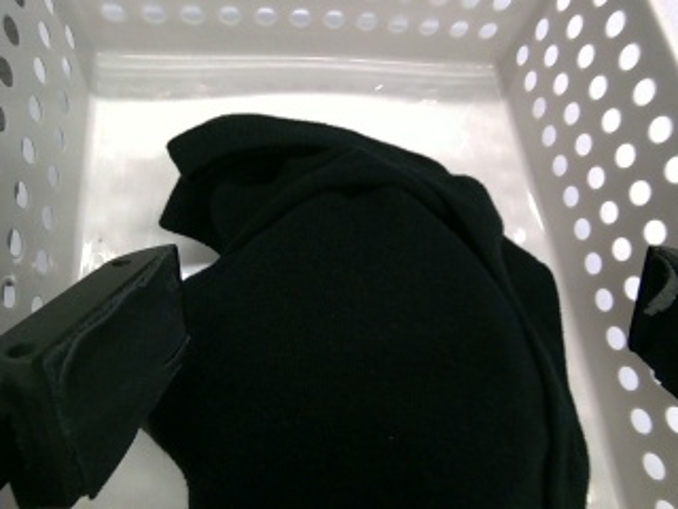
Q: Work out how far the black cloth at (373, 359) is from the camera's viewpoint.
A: 11.0 cm
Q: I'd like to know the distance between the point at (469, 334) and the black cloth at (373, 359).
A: 2.6 cm
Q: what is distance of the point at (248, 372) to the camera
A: 11.0 cm
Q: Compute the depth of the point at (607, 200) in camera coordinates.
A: 16.4 cm
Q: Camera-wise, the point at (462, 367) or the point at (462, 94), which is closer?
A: The point at (462, 367)
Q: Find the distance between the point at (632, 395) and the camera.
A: 15.6 cm
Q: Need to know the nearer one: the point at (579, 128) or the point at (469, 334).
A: The point at (469, 334)
